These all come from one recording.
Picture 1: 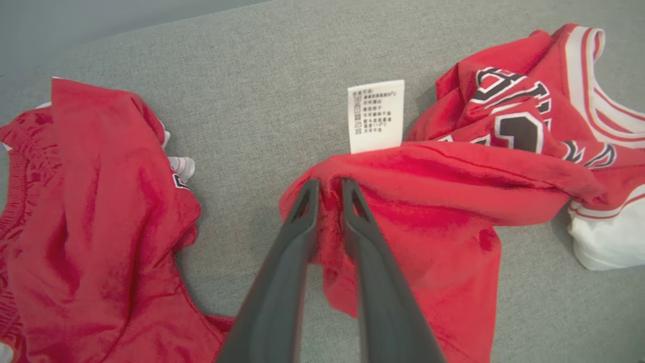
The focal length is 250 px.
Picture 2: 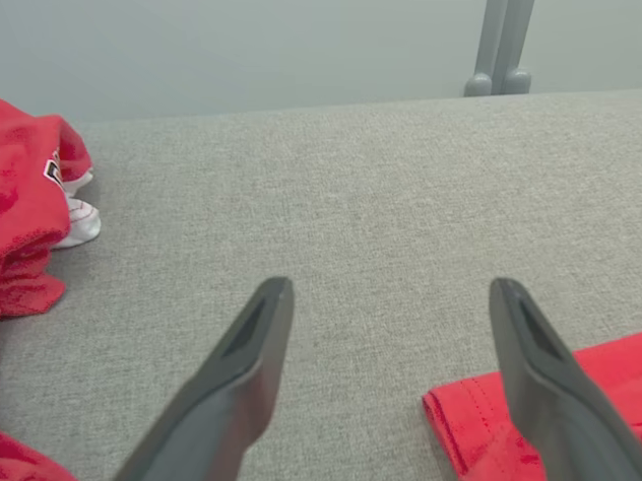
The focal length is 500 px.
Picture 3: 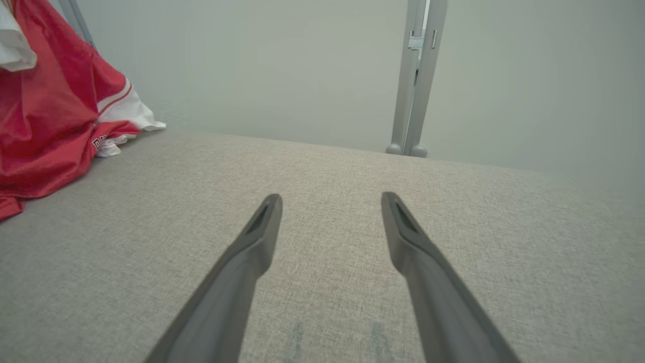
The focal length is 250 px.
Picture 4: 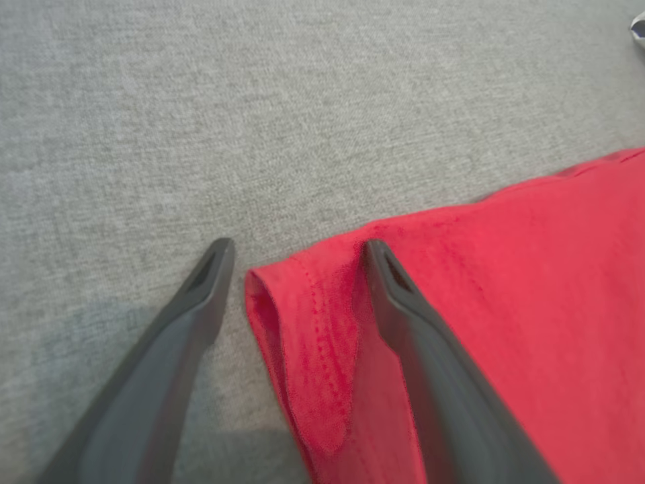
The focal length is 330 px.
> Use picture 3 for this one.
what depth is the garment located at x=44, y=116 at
The camera is 297 millimeters from the garment located at x=44, y=116.
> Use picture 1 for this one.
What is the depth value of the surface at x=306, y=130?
About 215 millimeters from the camera.
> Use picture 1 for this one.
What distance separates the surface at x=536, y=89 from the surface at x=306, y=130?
Roughly 176 millimeters.
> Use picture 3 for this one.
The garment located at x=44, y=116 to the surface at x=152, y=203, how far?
roughly 204 millimeters
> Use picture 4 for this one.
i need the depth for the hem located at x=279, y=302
84 millimeters, roughly.
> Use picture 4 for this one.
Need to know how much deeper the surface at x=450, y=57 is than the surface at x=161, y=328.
71 millimeters behind.
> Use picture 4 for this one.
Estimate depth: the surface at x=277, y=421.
83 millimeters or so.
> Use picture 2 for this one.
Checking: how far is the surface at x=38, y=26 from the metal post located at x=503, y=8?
They're about 559 millimeters apart.
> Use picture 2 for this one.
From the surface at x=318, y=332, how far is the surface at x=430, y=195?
Approximately 113 millimeters.
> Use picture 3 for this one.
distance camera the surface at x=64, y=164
Estimated at 290 millimeters.
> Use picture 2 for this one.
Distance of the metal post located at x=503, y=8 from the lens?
639 millimeters, roughly.
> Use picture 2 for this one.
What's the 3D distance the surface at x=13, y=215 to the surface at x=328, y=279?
About 132 millimeters, straight-line.
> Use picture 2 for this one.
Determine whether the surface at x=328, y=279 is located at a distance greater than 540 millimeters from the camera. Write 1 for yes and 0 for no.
0
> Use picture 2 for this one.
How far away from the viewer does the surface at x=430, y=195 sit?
The depth is 278 millimeters.
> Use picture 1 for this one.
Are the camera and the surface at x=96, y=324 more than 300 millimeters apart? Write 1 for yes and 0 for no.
0
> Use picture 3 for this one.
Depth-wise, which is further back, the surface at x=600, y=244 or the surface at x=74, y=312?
That's the surface at x=600, y=244.
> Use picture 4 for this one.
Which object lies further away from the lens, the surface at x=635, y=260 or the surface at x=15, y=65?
The surface at x=635, y=260 is the farther one.
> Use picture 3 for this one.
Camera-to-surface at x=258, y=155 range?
Looks like 355 millimeters.
